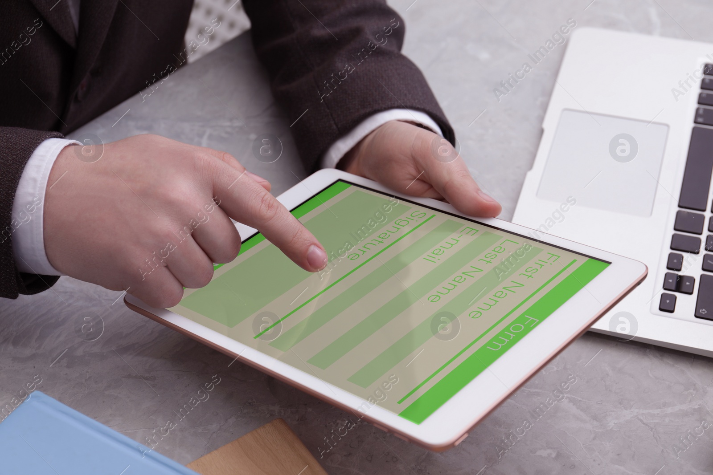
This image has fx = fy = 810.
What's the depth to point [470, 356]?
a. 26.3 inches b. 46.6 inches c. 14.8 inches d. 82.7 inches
c
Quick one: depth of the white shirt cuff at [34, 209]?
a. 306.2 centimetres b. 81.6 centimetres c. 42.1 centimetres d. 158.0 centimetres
c
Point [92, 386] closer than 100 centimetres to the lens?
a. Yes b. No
a
